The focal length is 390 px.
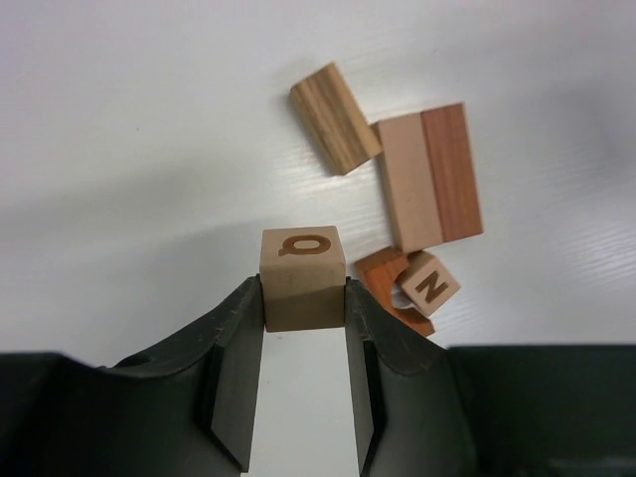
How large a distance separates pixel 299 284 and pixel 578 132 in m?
0.262

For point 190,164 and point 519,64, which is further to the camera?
point 519,64

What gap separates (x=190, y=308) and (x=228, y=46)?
0.171m

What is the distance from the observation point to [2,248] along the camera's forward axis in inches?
9.46

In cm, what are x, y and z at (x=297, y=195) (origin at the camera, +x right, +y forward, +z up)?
(-1.6, 26.1, 2.9)

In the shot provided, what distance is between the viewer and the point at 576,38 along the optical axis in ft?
0.891

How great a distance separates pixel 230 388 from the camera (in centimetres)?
9.0

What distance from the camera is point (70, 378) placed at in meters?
0.040

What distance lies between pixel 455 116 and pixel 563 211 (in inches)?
4.60

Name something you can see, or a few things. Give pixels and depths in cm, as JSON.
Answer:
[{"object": "wood blocks", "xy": [427, 179], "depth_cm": 25.8}, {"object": "lettered cube", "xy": [302, 260], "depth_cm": 13.5}]

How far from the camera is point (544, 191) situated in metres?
0.285

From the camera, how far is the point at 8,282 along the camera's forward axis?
0.799 ft

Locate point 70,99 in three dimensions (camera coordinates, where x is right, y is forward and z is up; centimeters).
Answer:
(-15.2, 23.3, 8.4)

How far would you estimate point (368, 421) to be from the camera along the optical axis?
7.6 cm

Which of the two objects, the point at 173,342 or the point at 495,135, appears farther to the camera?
the point at 495,135

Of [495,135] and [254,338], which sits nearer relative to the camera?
[254,338]

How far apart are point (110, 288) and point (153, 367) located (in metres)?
0.216

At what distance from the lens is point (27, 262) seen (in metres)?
0.243
